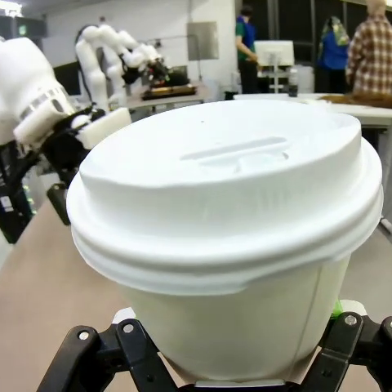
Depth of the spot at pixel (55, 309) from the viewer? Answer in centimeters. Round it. 42 centimeters
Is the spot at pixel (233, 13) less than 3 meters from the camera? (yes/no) no
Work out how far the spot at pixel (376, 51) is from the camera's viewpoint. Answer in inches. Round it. 69 inches
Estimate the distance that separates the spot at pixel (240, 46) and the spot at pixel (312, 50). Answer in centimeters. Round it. 313 centimeters
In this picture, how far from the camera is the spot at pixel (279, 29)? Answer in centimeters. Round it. 565 centimeters
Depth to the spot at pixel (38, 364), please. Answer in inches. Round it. 13 inches
